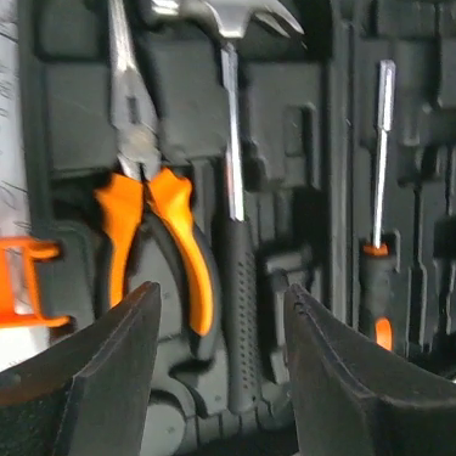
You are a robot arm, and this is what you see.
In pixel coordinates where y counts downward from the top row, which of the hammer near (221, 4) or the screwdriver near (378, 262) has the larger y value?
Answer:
the screwdriver
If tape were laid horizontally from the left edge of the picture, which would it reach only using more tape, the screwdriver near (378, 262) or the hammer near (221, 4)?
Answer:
the screwdriver
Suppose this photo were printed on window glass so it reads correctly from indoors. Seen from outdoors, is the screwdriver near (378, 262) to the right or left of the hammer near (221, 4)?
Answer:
left
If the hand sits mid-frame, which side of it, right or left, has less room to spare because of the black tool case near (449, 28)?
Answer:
right
